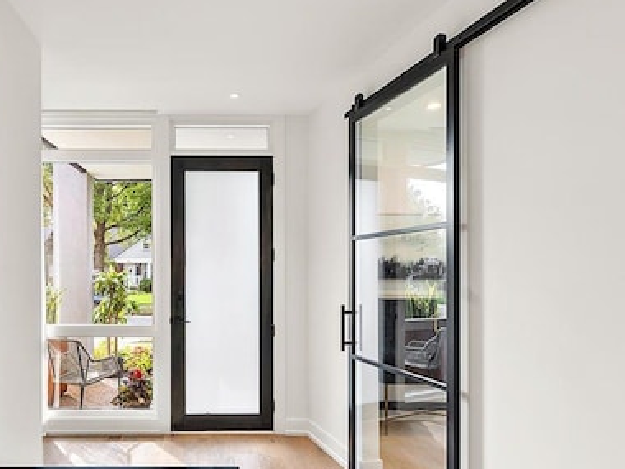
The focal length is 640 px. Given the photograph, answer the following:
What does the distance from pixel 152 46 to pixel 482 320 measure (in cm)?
229

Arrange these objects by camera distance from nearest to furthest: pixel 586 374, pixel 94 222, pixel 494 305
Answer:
pixel 586 374, pixel 494 305, pixel 94 222

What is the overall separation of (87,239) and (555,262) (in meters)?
3.74

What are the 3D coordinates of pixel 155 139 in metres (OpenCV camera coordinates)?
(-1.27, -0.77, 5.11)

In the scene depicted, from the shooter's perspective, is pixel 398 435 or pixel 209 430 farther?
pixel 209 430

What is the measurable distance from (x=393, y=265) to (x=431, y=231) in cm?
49

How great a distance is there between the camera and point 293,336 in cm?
525

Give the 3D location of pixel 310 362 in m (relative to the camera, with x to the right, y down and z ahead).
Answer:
(-0.03, 1.05, 5.20)

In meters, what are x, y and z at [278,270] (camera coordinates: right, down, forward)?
(-0.28, 0.30, 5.27)

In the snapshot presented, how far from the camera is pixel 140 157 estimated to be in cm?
511

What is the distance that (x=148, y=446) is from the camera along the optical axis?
4650mm

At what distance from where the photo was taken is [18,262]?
299 cm

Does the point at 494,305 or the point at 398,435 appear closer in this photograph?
the point at 494,305

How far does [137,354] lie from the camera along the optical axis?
5.07 metres

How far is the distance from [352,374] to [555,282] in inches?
77.1

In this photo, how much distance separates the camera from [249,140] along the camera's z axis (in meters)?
5.32

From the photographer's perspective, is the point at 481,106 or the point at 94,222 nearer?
the point at 481,106

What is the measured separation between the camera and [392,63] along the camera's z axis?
12.3 feet

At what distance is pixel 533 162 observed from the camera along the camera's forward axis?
8.13 feet

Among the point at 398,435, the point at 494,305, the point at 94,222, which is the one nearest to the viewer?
the point at 494,305

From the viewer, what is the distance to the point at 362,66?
13.5 feet

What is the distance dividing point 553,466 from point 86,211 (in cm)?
393

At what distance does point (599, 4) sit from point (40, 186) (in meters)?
2.71
